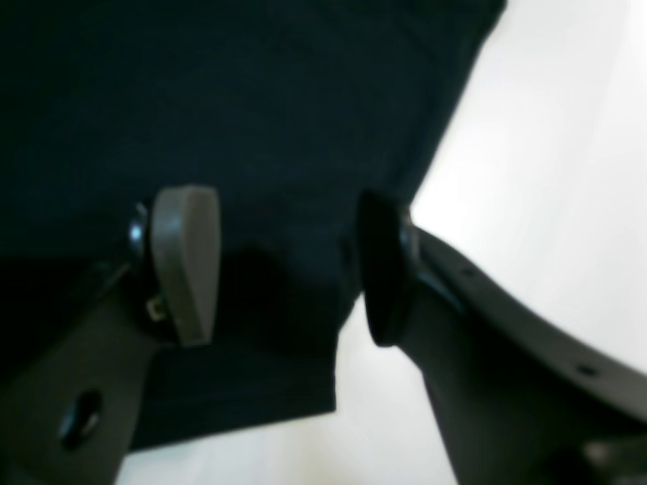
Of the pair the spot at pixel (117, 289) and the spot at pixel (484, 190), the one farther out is the spot at pixel (484, 190).
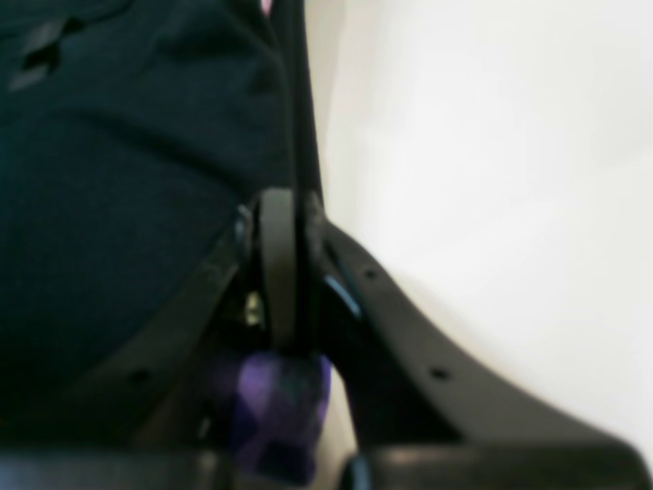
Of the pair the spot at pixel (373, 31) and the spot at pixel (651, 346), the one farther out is the spot at pixel (373, 31).
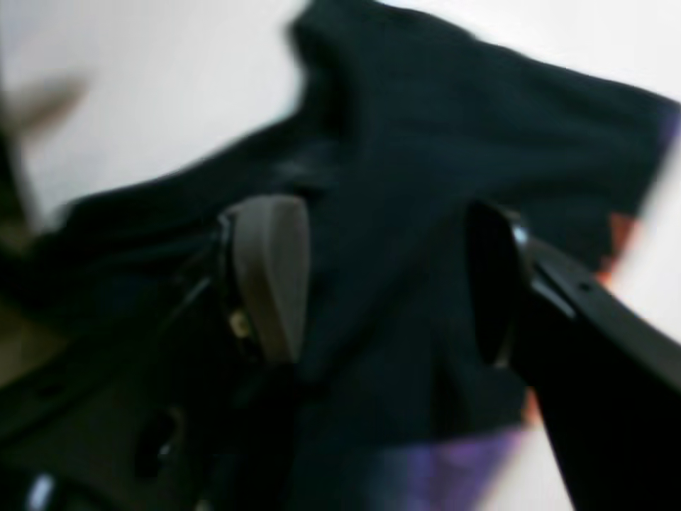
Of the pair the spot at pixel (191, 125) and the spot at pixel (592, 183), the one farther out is the spot at pixel (191, 125).
